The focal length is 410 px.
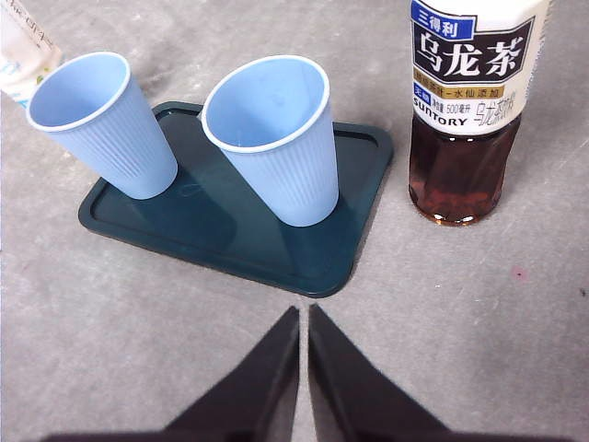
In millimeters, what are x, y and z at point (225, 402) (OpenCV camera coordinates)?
(-13, 32, 74)

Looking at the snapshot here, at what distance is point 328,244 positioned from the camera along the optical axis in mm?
318

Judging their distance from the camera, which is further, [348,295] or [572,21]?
[572,21]

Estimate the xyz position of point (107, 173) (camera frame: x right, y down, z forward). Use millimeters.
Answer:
(-164, -39, 351)

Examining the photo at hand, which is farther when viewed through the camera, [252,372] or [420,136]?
[420,136]

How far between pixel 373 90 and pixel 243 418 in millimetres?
370

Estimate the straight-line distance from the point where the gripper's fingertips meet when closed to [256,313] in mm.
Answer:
192

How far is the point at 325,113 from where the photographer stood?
0.828 ft

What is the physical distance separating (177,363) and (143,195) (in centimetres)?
16.1

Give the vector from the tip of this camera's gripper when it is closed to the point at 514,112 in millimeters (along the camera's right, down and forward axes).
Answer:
(110, -86, 95)

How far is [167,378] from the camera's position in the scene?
0.978 feet

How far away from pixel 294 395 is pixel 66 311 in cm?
31.1

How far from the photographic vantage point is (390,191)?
334 mm

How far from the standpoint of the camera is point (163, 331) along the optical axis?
31.8 cm

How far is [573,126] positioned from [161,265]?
0.35 meters

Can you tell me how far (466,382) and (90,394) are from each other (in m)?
0.26

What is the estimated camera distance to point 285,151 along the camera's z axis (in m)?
0.25

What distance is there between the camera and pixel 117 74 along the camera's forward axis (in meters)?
0.34

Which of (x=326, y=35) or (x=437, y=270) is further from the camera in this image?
(x=326, y=35)

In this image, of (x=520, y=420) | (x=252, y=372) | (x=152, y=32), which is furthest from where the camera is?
(x=152, y=32)

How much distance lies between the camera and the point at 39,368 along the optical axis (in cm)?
32.6

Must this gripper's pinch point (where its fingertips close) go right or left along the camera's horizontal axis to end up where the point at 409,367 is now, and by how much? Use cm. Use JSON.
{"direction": "right", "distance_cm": 6.7}

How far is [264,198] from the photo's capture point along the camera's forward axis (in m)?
0.30

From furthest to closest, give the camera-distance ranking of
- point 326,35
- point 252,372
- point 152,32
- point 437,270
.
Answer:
point 152,32
point 326,35
point 437,270
point 252,372

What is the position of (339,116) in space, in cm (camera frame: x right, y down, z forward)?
(3.5, -9.7, 38.9)

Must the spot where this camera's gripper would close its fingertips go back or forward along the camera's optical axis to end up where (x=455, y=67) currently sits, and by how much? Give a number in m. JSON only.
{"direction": "forward", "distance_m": 0.068}

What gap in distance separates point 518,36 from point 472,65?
0.068ft
